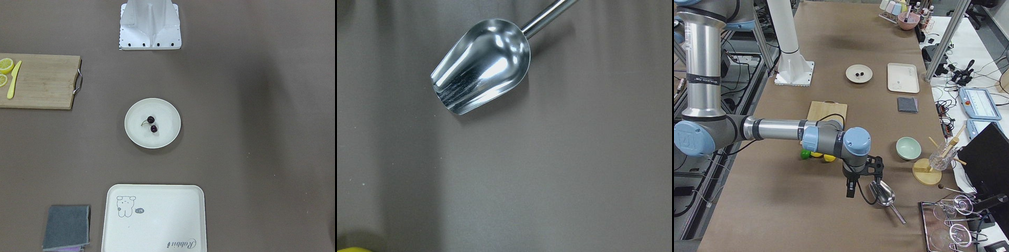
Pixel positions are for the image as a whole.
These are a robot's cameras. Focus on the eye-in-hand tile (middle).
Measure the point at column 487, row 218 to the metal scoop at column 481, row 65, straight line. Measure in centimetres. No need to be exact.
23 cm

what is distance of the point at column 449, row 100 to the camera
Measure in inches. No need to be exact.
14 in

